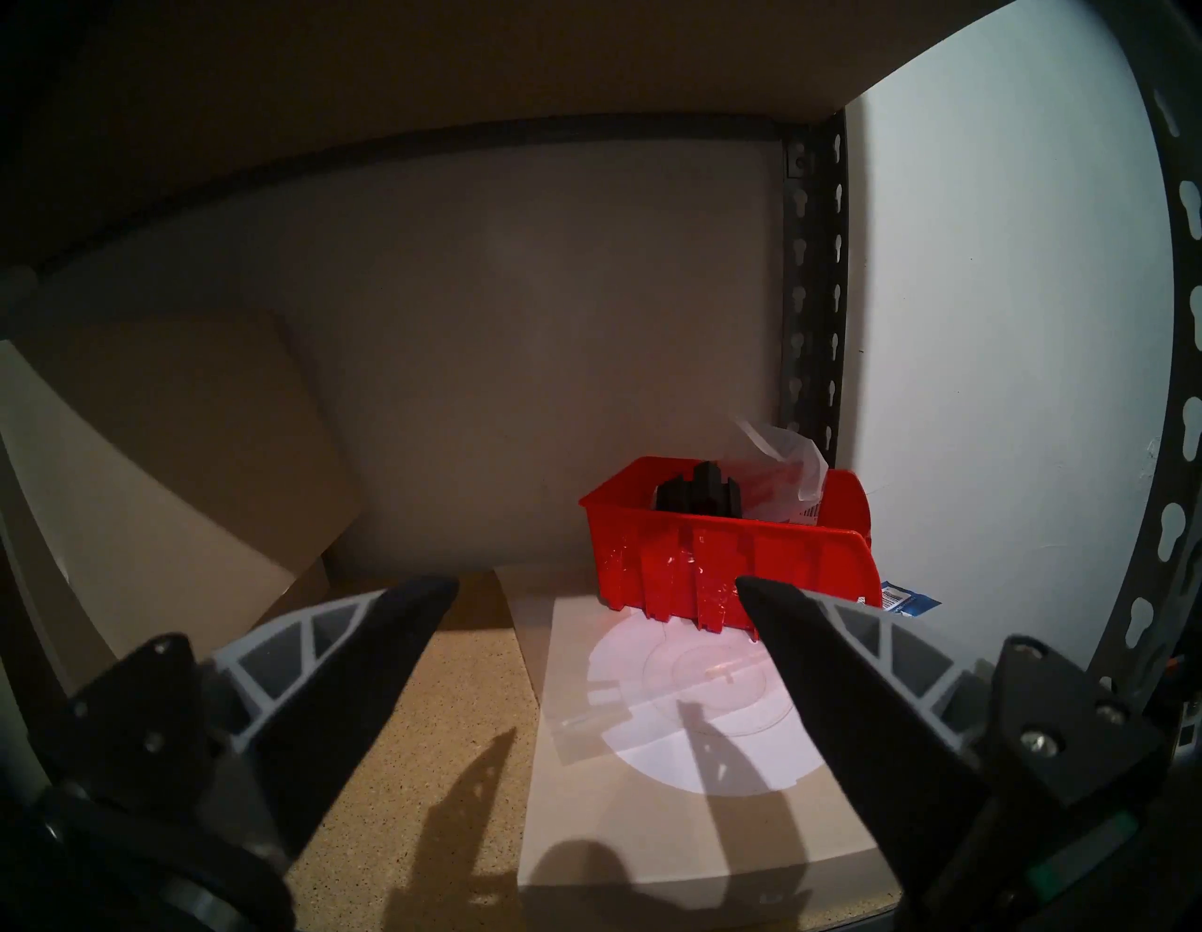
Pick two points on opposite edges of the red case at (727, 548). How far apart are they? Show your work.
Actual size ≈ 14.5 cm
Endpoints: (592, 539), (873, 559)
Size in pixels = √((873 - 592)² + (559 - 539)²) = 282 px
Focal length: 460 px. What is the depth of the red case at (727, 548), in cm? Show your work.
Distance = focal length × actual size / size in pixels = 460 × 14.5 / 282 = 23.7 cm
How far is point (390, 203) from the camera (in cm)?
33.2
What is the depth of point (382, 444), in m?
0.397
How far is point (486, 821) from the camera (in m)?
0.196
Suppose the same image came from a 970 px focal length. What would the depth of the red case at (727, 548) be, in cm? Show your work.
Distance = focal length × actual size / size in pixels = 970 × 14.5 / 282 = 49.9 cm
